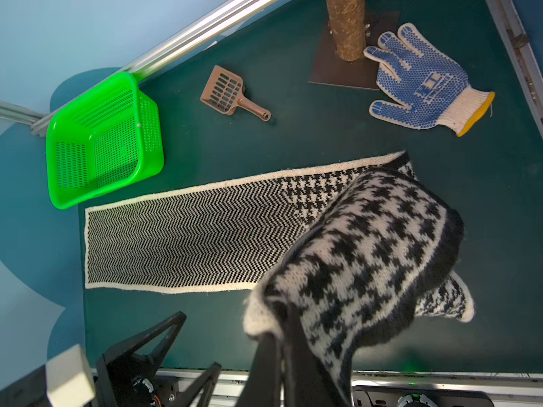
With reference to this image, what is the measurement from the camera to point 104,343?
2.269 ft

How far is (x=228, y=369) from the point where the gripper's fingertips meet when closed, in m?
0.523

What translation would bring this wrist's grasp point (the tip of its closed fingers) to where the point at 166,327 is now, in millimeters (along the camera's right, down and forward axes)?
(-133, 95, 194)

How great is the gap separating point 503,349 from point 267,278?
1.473ft

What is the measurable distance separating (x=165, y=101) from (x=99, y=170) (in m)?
0.303

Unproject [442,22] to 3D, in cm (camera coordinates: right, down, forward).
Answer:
(30.2, -29.7, 38.3)

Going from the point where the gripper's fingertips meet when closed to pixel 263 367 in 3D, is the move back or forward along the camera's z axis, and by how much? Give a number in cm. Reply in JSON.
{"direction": "back", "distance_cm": 2.6}

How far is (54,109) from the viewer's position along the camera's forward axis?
2.349 ft

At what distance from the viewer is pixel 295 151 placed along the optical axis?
0.478m

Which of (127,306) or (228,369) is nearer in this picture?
(228,369)

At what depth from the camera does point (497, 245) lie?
0.343m

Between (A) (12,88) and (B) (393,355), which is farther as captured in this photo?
(A) (12,88)

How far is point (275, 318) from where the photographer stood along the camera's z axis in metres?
0.084

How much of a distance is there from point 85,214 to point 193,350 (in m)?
0.556

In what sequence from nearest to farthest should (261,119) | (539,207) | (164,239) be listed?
(539,207) < (261,119) < (164,239)

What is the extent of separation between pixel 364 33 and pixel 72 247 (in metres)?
0.984

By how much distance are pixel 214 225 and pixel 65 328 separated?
61.2 centimetres

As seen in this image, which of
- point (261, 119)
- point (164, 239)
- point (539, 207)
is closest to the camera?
point (539, 207)

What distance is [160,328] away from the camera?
0.946ft

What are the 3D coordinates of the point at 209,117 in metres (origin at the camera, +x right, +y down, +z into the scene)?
(-0.157, -0.203, 0.575)

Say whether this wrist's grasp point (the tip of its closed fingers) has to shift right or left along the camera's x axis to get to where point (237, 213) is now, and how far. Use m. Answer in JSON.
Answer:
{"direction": "left", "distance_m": 0.080}

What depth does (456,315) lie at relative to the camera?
0.340 m

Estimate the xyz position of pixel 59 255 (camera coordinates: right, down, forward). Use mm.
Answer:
(-663, 151, 734)

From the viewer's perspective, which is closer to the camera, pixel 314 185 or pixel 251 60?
pixel 314 185

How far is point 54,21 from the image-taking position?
1.509 feet

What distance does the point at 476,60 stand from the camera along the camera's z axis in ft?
1.189

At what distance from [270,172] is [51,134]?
661 mm
